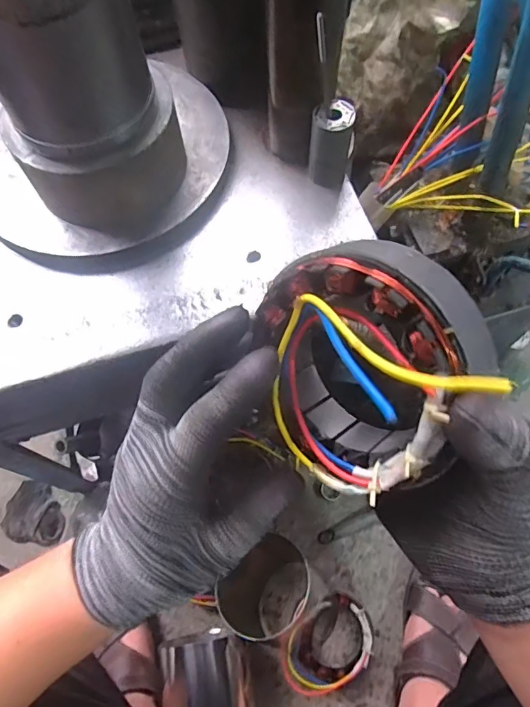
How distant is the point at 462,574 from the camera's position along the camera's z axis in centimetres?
23.0

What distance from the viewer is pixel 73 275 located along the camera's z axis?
45.4 cm

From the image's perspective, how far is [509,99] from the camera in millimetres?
425

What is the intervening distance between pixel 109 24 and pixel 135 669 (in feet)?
2.427

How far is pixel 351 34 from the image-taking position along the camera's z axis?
1.960 ft

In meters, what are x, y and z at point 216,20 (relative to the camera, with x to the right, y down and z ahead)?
(-0.047, -0.324, 0.464)

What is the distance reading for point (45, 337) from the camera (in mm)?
428

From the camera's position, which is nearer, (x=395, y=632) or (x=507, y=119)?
(x=507, y=119)

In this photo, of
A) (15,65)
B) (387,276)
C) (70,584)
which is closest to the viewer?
(387,276)

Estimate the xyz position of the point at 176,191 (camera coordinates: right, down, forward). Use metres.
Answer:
(-0.085, -0.156, 0.458)

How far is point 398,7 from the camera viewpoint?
0.580 metres

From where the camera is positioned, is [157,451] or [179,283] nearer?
[157,451]

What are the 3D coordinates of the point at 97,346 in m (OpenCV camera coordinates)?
(-0.150, -0.006, 0.425)

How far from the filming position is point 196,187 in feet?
1.524

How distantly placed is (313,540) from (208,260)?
0.506m

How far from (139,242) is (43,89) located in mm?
143

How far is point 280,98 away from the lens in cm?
44.6

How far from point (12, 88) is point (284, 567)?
27.44 inches

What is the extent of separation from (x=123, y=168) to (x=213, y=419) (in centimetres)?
26.7

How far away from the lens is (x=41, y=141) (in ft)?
1.268

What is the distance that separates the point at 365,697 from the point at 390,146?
767 millimetres

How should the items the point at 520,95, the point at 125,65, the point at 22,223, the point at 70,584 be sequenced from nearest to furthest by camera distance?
the point at 70,584 → the point at 125,65 → the point at 520,95 → the point at 22,223

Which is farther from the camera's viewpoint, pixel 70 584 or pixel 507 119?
pixel 507 119
